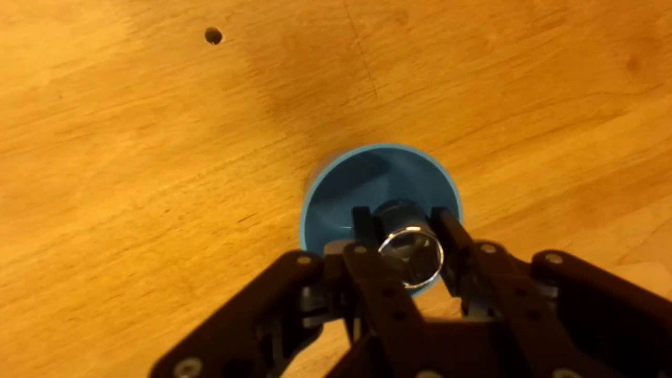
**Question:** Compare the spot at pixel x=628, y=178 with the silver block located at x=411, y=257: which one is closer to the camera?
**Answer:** the silver block located at x=411, y=257

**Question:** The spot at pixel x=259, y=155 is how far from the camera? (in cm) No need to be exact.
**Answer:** 25 centimeters

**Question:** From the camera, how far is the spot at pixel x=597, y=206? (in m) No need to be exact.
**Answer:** 0.30 meters

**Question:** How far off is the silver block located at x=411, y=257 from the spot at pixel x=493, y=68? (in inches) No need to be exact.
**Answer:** 7 inches

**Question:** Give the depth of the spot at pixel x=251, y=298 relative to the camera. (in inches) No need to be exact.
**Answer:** 4 inches

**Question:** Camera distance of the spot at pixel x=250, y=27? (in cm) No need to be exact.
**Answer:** 24 centimeters

